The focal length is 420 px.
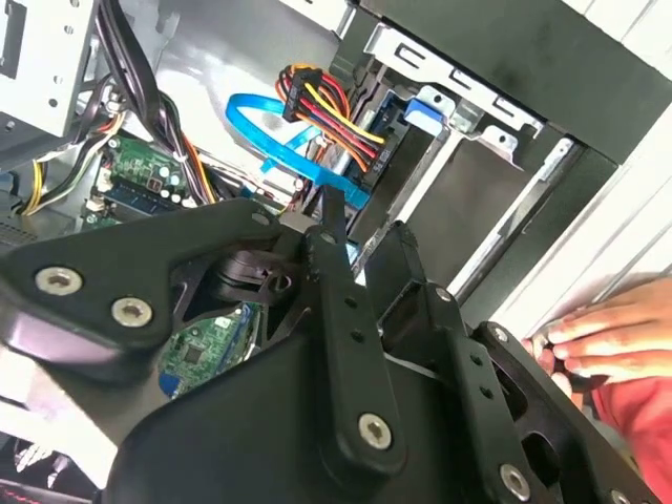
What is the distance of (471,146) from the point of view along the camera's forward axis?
1.007ft

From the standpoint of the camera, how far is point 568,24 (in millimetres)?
154

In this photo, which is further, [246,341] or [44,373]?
[246,341]

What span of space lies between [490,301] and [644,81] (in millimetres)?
113

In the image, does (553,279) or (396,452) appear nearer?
(396,452)

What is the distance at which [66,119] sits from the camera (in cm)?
17.4

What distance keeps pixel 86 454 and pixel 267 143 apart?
0.16m

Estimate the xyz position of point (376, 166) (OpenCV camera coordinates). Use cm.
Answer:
(1.9, -3.8, 19.0)

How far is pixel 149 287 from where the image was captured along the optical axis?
0.245ft

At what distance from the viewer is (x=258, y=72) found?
32.0 centimetres

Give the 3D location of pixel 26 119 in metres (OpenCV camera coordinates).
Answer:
(-0.129, -0.055, 0.173)

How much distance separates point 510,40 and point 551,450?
140mm

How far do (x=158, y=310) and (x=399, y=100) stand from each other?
15.3 centimetres

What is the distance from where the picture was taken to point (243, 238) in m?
0.10

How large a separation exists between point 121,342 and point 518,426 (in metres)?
0.09

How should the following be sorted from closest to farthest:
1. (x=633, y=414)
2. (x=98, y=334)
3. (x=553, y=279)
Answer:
1. (x=98, y=334)
2. (x=553, y=279)
3. (x=633, y=414)

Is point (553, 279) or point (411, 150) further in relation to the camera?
point (553, 279)

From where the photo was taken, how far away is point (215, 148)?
345mm

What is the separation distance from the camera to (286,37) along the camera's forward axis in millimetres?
310

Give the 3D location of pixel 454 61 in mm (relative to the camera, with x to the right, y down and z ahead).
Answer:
(46, -72, 159)

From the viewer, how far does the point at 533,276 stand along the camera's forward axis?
41.4 cm

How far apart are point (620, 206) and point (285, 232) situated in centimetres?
38.4

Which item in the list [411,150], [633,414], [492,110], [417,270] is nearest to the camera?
[417,270]
